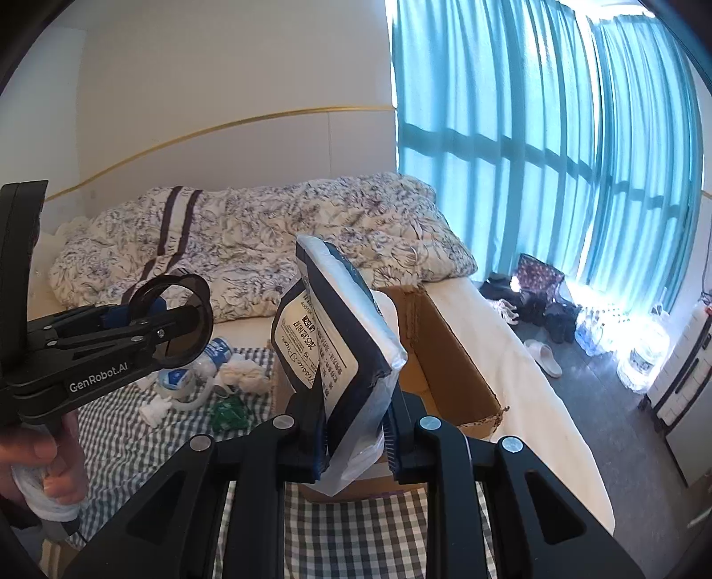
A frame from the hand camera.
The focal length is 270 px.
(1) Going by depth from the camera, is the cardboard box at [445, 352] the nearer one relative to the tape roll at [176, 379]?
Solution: Yes
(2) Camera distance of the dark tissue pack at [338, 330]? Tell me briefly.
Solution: Looks like 8.8 centimetres.
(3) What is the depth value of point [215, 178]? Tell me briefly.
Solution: 114.7 centimetres or so.
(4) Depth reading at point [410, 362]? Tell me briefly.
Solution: Looks like 48.2 centimetres.
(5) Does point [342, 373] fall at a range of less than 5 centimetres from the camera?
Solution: No
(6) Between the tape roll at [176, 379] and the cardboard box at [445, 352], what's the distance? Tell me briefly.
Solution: Roughly 49.3 centimetres.
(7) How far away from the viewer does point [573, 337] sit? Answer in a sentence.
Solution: It's roughly 124.4 centimetres from the lens.
